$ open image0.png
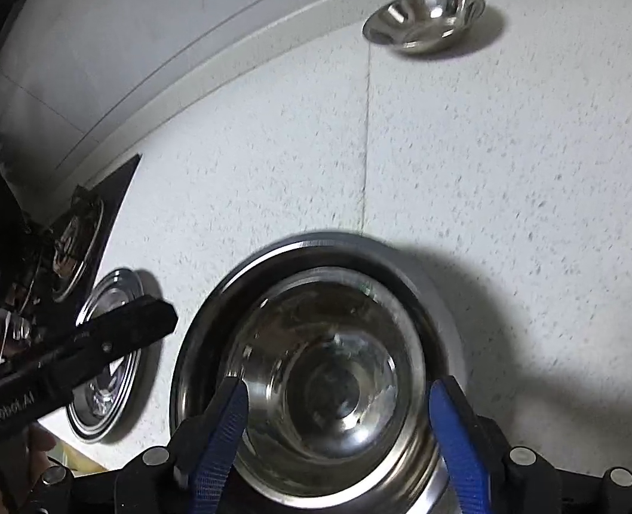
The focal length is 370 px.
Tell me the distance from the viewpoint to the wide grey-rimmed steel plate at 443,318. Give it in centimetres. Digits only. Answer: 15.2
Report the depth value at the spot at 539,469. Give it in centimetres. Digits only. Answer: 6.1
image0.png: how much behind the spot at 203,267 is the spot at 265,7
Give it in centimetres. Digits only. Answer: 7.1
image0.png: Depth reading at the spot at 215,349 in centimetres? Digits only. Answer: 21.7
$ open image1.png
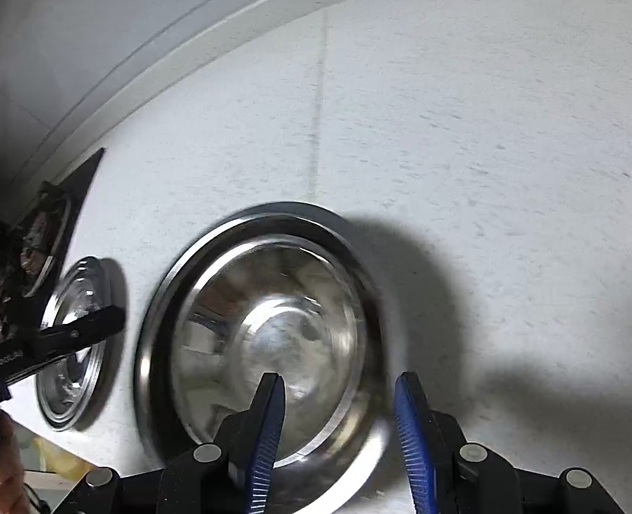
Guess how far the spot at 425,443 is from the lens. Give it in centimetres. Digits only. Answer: 7.8
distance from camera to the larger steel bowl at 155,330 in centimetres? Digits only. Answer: 21.9
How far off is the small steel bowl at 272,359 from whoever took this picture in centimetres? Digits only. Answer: 21.9
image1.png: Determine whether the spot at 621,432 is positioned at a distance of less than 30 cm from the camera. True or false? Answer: True
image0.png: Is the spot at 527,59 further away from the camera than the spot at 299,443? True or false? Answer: True
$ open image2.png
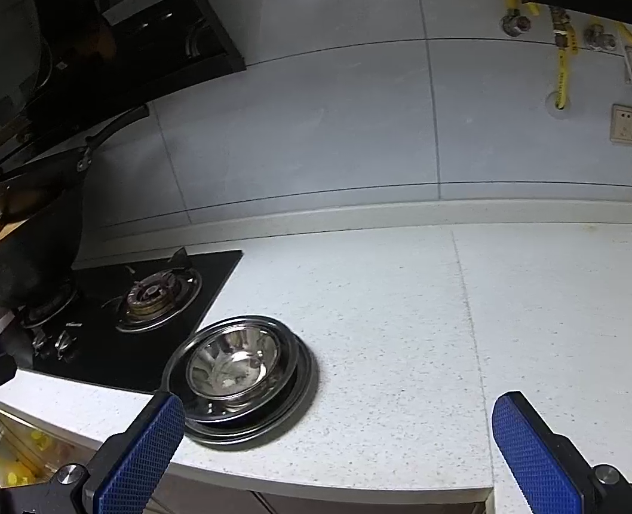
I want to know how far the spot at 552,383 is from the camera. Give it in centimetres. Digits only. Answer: 35.5
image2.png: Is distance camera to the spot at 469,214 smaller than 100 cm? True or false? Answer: True
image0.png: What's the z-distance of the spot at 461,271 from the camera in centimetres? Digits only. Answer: 20.3
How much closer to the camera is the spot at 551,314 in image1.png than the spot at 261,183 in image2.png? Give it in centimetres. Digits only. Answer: 61.3
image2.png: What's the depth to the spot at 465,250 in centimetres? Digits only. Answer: 63.5
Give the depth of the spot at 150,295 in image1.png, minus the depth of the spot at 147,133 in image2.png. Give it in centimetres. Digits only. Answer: -43.4
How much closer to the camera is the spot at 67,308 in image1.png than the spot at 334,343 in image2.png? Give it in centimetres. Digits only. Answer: 11.6
